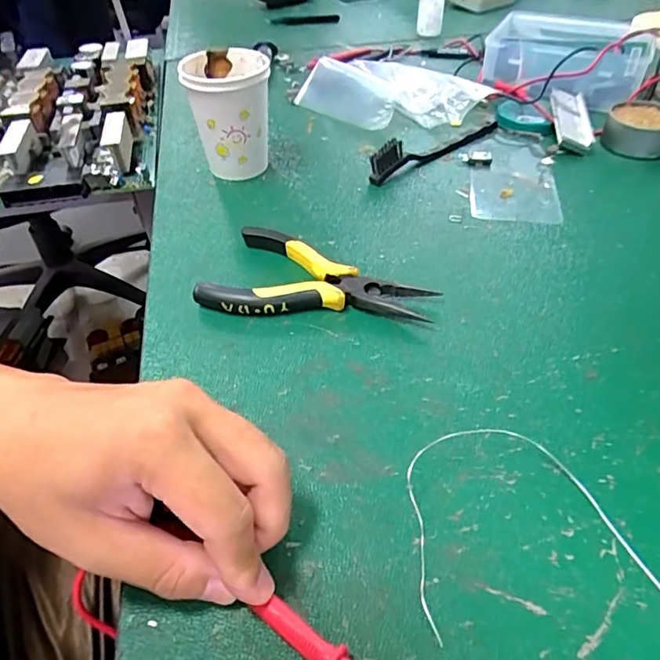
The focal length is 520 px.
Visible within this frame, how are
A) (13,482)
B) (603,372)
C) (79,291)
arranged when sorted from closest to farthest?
(13,482), (603,372), (79,291)

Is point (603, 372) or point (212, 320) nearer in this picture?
point (603, 372)

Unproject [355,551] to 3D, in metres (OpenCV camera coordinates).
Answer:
(0.011, 0.098, 0.232)

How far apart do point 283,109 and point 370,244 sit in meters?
0.273

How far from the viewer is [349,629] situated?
0.689 ft

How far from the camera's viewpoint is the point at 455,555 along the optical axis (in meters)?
0.230

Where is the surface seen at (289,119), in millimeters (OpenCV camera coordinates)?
(-44, -228, 566)

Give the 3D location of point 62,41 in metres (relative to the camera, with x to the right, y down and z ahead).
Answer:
(-0.407, -0.439, 0.793)

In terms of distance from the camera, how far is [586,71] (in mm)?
532

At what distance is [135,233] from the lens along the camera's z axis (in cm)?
161.4

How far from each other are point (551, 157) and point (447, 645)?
1.438ft

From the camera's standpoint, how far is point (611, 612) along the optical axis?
0.212 meters

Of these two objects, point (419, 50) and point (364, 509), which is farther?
point (419, 50)

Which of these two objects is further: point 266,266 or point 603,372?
point 266,266

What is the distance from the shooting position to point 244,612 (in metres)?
0.216

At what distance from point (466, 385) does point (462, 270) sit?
0.105 m

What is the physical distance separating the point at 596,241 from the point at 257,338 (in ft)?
0.859

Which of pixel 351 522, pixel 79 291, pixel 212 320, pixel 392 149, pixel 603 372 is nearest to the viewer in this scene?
pixel 351 522

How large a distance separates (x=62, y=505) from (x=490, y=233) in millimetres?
340

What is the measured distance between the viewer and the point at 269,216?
436 mm

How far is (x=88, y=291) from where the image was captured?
59.86 inches

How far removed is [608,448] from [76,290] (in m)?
1.555

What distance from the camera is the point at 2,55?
0.646 m
